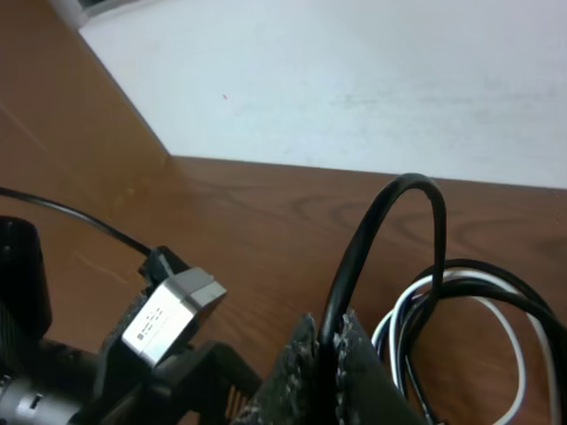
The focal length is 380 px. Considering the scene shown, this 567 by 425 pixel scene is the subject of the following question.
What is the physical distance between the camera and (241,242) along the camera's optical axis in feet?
2.257

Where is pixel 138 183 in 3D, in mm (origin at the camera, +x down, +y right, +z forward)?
(-75, -370, 1022)

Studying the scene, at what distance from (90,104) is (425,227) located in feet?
2.573

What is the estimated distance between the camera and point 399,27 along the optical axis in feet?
1.502

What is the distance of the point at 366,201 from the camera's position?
62.9 cm

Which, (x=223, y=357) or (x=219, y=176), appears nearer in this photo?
(x=223, y=357)

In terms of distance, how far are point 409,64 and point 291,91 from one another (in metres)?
0.217

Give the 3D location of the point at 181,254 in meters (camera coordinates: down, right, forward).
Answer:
(0.079, -0.189, 0.738)

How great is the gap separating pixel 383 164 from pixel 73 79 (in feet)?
2.289

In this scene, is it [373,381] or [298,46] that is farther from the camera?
[298,46]

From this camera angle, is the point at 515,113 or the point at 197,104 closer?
the point at 515,113

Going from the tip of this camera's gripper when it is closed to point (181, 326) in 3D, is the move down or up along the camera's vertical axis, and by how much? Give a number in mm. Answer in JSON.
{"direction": "down", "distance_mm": 23}

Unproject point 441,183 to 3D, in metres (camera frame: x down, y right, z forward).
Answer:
(-0.046, 0.250, 0.587)

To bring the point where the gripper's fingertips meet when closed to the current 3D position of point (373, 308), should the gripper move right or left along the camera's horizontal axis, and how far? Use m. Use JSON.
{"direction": "right", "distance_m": 0.108}

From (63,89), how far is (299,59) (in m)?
0.568

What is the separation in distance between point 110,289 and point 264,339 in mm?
375

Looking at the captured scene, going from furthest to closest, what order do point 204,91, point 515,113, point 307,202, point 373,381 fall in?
point 204,91
point 307,202
point 515,113
point 373,381

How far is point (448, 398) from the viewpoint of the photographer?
14.74 inches

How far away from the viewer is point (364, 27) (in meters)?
0.484

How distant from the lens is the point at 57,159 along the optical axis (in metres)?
0.880

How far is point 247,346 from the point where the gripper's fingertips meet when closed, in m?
0.458

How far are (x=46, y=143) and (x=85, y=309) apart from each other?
1.240 feet

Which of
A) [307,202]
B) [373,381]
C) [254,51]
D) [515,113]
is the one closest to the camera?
[373,381]

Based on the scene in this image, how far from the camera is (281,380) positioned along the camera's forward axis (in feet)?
0.219

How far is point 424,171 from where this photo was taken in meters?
0.601

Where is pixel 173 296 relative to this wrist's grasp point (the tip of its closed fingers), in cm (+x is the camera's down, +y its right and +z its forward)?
(0.8, -6.2, 10.1)

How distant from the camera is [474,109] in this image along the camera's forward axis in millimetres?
476
